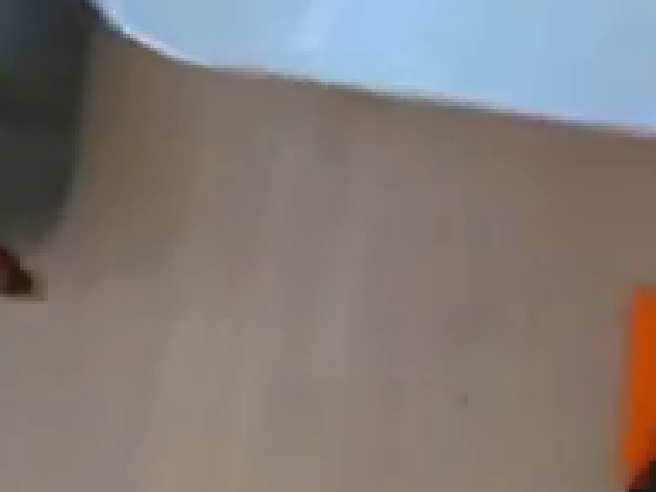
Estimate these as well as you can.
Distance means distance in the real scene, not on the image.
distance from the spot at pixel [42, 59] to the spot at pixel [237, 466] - 11 cm
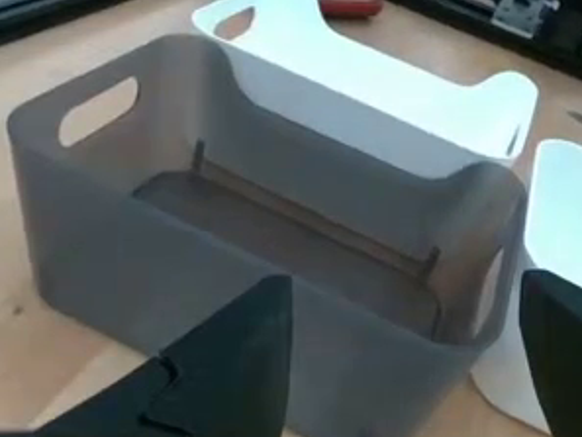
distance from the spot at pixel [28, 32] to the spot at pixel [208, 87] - 18 cm
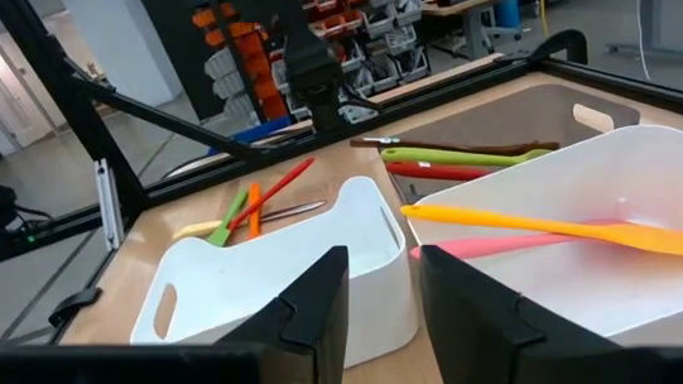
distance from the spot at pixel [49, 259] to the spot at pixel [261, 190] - 280 cm
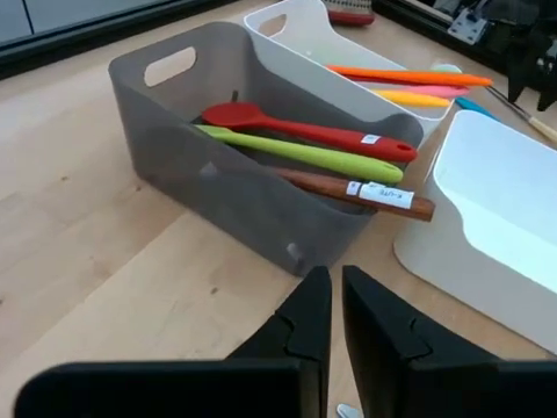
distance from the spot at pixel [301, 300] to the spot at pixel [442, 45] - 70 cm
